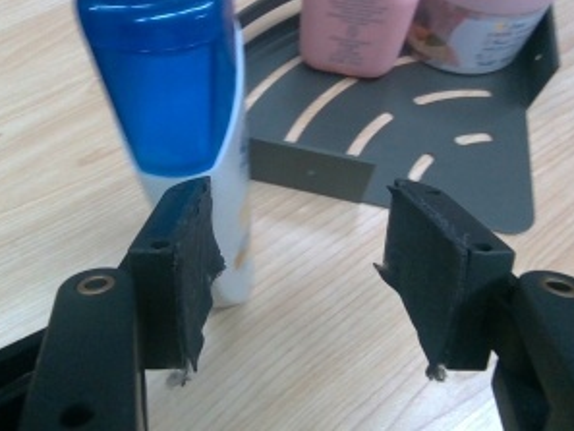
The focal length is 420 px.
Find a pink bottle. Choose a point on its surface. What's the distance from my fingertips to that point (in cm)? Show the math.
Where the fingertips would meet: pixel (298, 227), depth ≈ 11.4 cm
Pink bottle: pixel (360, 0), depth ≈ 24.4 cm
Forward = object depth - fingertip depth = 24.4 - 11.4 = 13.0 cm
Right of the fingertips ≈ 4.7 cm
Down from the fingertips ≈ -12.4 cm
Straight-line distance = √(forward² + right² + down²) = √(13.0² + 4.7² + (-12.4)²) = 18.6 cm
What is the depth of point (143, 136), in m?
0.104
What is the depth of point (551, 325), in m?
0.061
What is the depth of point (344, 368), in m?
0.203
